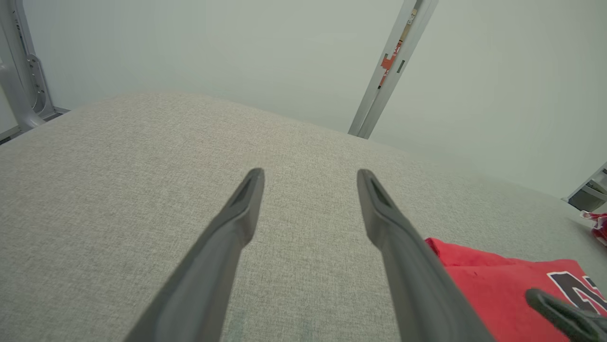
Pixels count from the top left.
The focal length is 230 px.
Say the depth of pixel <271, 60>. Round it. Approximately 65 cm
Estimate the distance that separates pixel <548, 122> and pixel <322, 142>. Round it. Approximately 88 cm
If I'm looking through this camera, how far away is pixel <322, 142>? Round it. Approximately 38 cm
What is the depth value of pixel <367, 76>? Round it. Approximately 67 cm
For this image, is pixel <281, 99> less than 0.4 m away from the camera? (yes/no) No
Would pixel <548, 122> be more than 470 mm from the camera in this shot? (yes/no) Yes
